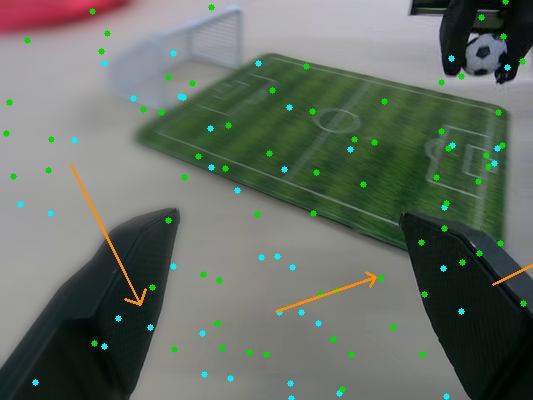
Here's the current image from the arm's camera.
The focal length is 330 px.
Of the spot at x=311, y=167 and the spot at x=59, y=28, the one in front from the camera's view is the spot at x=311, y=167.
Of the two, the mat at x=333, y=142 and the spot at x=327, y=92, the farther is the spot at x=327, y=92.
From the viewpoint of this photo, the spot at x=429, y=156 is 214mm away.
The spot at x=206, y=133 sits 232mm from the camera.
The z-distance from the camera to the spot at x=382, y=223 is 169mm.
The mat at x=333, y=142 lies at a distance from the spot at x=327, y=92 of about 78mm.
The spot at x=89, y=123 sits 245mm from the camera.
